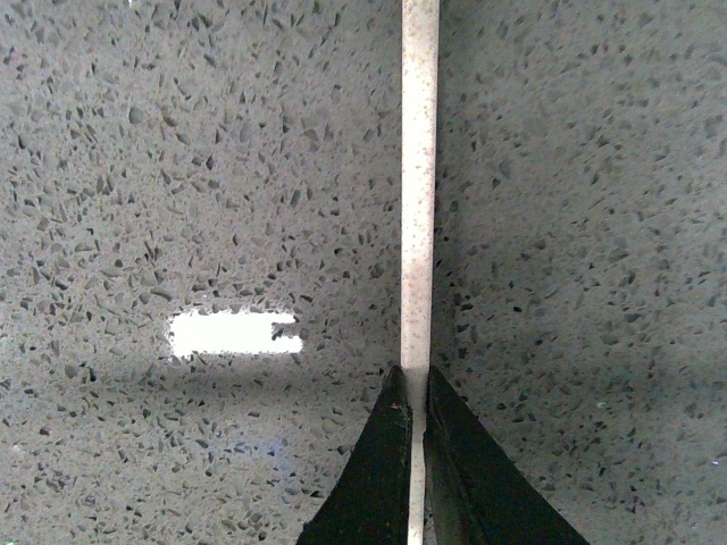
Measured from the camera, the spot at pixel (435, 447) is 0.086 m away.
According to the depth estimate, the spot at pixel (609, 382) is 0.105 m from the camera.
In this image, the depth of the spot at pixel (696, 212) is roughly 0.098 m.
